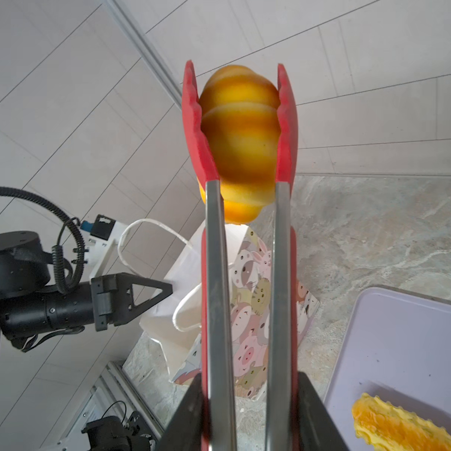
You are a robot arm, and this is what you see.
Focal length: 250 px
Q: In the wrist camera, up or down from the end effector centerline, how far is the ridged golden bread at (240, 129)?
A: 0.079 m up.
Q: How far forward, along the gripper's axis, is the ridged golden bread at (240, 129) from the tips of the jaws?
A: 0.069 m.
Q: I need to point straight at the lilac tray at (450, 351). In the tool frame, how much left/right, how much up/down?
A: 0.307 m right, then 0.220 m down.
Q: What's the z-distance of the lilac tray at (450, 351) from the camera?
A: 0.382 m.
